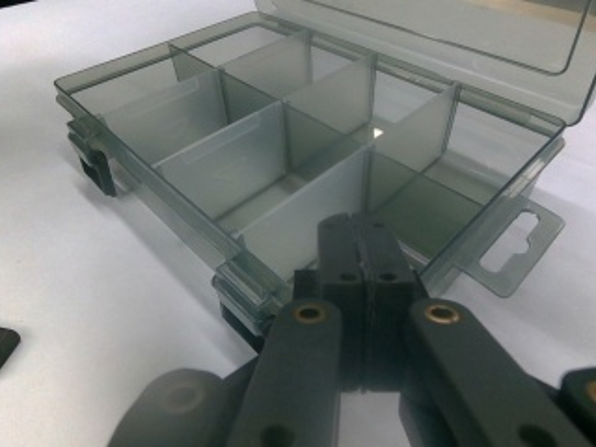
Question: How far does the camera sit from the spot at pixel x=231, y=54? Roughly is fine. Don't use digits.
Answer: two hundred thirty-seven millimetres

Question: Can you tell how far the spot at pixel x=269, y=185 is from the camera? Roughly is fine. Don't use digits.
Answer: one hundred ninety-three millimetres

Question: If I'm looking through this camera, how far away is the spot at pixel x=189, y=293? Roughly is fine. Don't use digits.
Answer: one hundred fifty-seven millimetres

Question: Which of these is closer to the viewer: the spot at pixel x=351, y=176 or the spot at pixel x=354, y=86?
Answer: the spot at pixel x=351, y=176

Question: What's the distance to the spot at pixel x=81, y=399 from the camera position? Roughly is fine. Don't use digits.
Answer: one hundred thirty-one millimetres

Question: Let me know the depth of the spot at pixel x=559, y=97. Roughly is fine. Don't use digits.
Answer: one hundred fifty millimetres

